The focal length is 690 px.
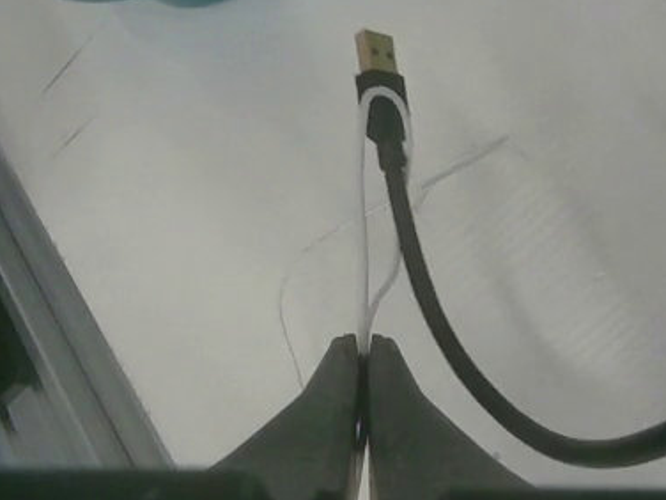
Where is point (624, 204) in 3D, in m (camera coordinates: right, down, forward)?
(0.115, -0.018, 0.267)

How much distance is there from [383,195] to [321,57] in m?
0.080

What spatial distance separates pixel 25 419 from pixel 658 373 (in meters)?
0.325

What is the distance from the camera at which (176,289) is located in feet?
1.170

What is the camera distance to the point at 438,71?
1.026ft

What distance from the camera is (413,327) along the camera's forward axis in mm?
296

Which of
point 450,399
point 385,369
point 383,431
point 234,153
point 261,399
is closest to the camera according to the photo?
point 383,431

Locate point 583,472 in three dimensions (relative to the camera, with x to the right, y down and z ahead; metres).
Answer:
(0.096, 0.085, 0.255)

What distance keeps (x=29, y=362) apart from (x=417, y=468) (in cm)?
36.0

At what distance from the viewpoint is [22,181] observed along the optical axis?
1.384ft

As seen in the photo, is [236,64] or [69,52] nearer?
[236,64]

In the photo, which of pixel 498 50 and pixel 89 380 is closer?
pixel 498 50

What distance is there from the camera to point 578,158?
0.912ft

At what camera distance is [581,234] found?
0.272 metres

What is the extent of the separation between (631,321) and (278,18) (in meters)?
0.225

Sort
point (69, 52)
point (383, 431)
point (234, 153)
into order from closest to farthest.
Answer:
point (383, 431) → point (234, 153) → point (69, 52)

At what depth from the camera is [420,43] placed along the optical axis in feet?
1.046

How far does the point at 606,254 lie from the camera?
0.874 feet

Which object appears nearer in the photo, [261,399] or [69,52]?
[261,399]

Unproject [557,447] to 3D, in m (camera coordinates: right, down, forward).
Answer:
(0.087, 0.077, 0.261)

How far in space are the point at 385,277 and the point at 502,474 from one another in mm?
227

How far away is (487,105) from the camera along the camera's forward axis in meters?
0.299
